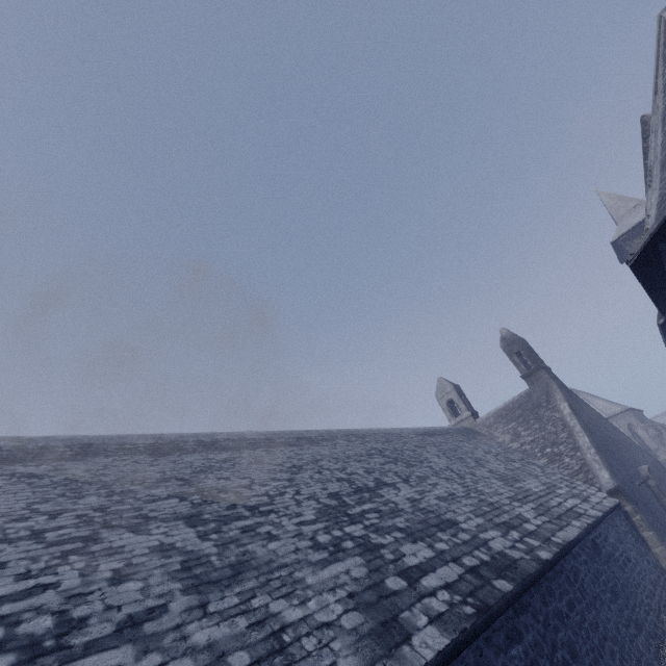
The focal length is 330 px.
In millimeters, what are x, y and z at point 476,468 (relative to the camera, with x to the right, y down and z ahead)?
(5415, 5139, 12602)

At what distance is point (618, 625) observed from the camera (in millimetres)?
7105

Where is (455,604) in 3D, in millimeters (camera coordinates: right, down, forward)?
(1812, 4016, 4934)

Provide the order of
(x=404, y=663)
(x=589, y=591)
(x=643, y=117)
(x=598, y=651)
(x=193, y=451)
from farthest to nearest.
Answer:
(x=643, y=117), (x=193, y=451), (x=589, y=591), (x=598, y=651), (x=404, y=663)

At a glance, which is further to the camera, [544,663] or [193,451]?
[193,451]

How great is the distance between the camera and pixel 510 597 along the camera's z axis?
17.6 ft

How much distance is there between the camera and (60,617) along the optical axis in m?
3.67

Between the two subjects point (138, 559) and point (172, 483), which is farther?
point (172, 483)

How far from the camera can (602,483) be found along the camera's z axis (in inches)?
501

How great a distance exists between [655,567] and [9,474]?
696 inches

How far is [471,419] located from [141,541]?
21666 millimetres

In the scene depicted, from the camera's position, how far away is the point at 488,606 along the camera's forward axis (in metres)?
5.00

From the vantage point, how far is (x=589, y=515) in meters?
9.73

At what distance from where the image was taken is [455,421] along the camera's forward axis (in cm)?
2355

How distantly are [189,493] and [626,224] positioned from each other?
2986 cm

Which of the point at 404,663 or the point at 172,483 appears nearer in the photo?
the point at 404,663

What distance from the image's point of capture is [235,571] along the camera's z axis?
16.1 ft

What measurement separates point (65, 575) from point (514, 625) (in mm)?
6601

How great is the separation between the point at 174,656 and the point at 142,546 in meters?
2.16

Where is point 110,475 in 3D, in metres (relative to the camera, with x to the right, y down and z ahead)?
(-5.04, 3.22, 7.56)

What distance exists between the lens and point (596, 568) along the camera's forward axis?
8117 millimetres

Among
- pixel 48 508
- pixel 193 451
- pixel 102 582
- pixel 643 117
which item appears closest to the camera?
pixel 102 582

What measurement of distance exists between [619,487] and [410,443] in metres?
7.57
